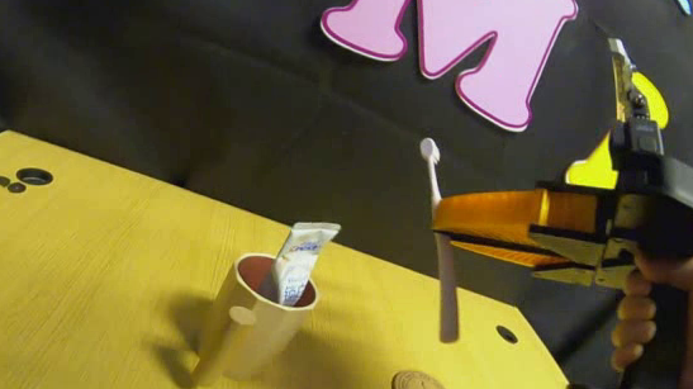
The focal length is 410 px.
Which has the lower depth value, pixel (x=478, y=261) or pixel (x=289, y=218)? The closer one is pixel (x=289, y=218).
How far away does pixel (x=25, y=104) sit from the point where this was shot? About 46.8 cm.
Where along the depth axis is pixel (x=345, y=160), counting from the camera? The camera is 60.5 cm from pixel (x=345, y=160).
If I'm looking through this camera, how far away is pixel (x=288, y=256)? That's 28.6 cm.
